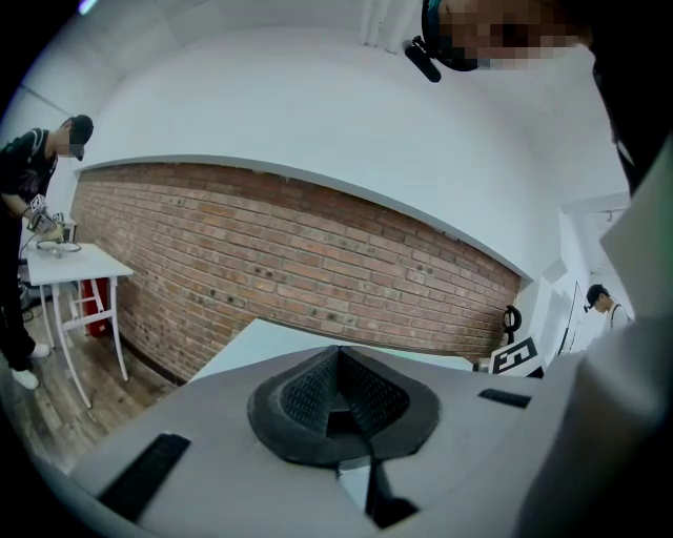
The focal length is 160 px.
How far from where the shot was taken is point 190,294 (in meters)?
0.647

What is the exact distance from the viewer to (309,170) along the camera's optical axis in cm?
56.6

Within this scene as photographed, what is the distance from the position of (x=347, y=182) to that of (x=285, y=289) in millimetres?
538

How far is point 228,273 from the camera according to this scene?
26.50 inches

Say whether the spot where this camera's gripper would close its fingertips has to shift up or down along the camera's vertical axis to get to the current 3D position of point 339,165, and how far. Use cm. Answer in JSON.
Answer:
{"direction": "up", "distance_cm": 47.1}

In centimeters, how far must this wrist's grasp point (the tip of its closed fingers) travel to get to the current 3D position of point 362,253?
65.6

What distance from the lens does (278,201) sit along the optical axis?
689 millimetres

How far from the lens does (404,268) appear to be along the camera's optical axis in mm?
774

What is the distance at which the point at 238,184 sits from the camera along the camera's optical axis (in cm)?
65.9

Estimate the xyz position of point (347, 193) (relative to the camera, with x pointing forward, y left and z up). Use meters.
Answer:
(0.722, -0.045, 0.359)

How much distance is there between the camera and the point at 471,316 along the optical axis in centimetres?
84.4

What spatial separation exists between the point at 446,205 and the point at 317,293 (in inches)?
29.50

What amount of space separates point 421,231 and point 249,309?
3.129 feet

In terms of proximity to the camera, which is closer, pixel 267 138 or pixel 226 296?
pixel 267 138

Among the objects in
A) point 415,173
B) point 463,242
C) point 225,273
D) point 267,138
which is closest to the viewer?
point 267,138

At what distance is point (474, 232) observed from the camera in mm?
672

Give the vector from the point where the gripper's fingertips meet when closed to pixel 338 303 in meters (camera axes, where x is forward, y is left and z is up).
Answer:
(0.631, 0.008, -0.113)

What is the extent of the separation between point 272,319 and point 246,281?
22.3 cm

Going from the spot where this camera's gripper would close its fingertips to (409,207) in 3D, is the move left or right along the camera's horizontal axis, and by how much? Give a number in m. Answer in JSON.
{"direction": "right", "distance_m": 0.303}

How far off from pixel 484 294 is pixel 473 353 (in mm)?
445

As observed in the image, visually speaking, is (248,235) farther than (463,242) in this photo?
No

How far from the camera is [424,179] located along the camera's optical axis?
625mm

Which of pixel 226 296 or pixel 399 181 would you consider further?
pixel 226 296

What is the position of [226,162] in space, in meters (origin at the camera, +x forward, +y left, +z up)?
(0.569, 0.521, 0.496)

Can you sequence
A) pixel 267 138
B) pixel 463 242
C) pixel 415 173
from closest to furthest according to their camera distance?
pixel 267 138, pixel 415 173, pixel 463 242

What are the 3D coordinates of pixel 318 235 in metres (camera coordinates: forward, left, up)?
(0.718, 0.092, 0.149)

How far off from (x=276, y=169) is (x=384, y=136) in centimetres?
51.6
